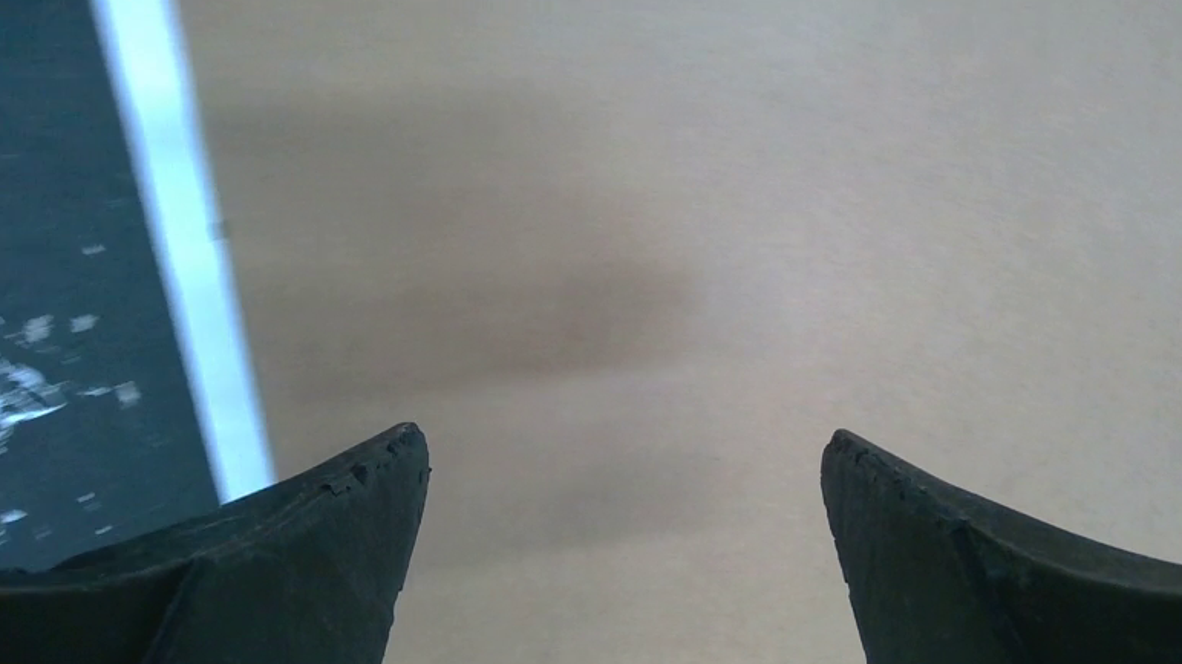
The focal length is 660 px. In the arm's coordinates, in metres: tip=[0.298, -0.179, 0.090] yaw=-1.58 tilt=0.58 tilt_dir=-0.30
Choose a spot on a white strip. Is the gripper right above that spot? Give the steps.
White strip: pixel (138, 26)
Where the gripper would land: (590, 357)
Offset right in the image ~ -0.111 m
Offset up in the image ~ 0.092 m
Image right, in the arm's axes = (cos(yaw), sin(yaw)) = (cos(-1.58), sin(-1.58)) = (-0.009, -1.000)
Image up, in the arm's axes = (-sin(yaw), cos(yaw)) = (1.000, -0.009)
Move = offset right * image right + offset up * image up = -0.111 * (-0.009, -1.000) + 0.092 * (1.000, -0.009) = (0.093, 0.110) m
Goal = tip + move = (0.298, -0.179) + (0.093, 0.110) = (0.391, -0.069) m
Length of the move = sqrt(0.093**2 + 0.110**2) = 0.144 m
Lined up (within 0.02 m)? 0.144 >= 0.02, so no
